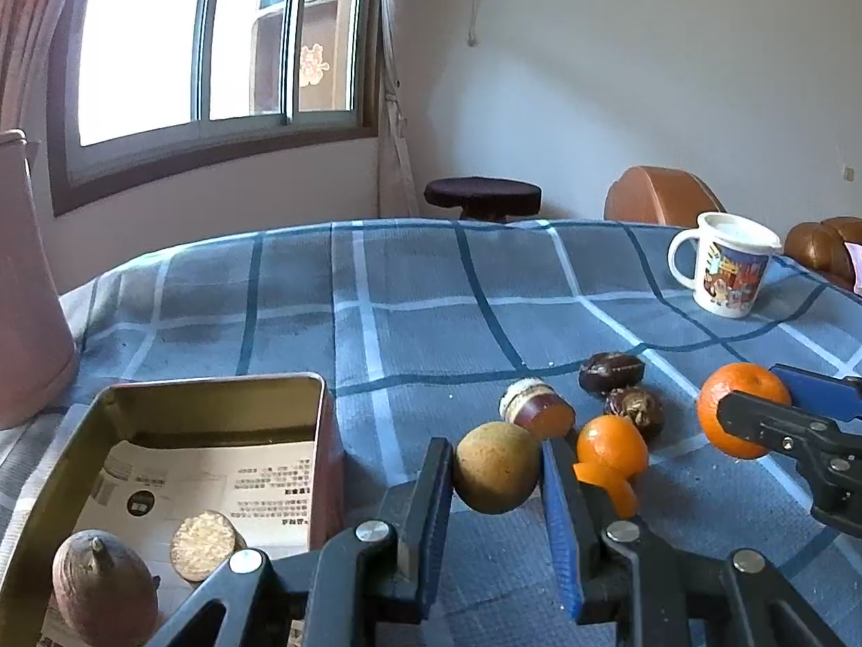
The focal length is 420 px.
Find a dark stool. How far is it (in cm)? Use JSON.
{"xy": [493, 200], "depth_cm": 204.6}
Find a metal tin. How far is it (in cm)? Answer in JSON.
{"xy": [237, 411], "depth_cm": 20.3}
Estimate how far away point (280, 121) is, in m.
1.484
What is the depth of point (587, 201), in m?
2.456
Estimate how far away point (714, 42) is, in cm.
177.8
